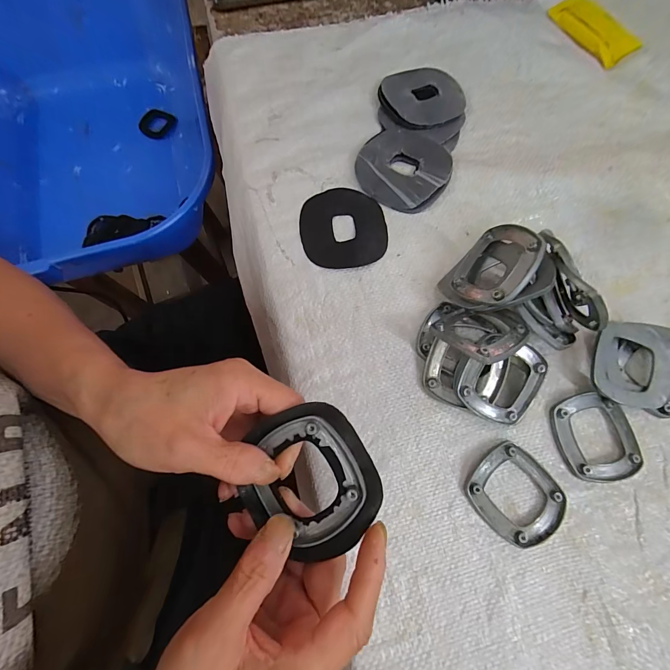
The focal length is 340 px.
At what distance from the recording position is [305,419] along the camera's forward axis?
18.8 centimetres

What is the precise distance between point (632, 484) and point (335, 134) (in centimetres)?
38.6

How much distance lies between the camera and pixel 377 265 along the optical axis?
11.59 inches

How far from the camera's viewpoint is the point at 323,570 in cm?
18.0

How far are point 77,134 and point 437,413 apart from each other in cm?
82.8

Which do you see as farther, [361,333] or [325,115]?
[325,115]

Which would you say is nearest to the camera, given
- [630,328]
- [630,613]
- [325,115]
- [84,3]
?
[630,613]

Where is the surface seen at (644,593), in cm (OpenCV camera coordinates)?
(20.4, 17.1, 22.2)

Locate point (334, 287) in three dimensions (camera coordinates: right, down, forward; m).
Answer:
(0.000, -0.041, 0.287)

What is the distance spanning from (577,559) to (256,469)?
0.23m

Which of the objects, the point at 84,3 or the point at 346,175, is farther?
the point at 84,3

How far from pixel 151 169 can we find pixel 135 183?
4.1 centimetres

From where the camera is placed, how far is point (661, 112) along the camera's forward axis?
1.158ft

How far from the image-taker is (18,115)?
65.9cm

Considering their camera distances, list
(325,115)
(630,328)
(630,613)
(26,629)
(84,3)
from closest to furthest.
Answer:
(26,629) < (630,613) < (630,328) < (325,115) < (84,3)

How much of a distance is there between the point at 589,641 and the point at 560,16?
23.61 inches

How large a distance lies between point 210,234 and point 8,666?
103.4 cm

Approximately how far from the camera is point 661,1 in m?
0.37

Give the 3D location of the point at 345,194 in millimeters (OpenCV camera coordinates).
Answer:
(10, -131, 315)

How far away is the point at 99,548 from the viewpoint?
0.22 m

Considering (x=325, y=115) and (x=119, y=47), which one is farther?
(x=119, y=47)

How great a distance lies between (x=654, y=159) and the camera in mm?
325

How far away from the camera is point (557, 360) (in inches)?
10.61
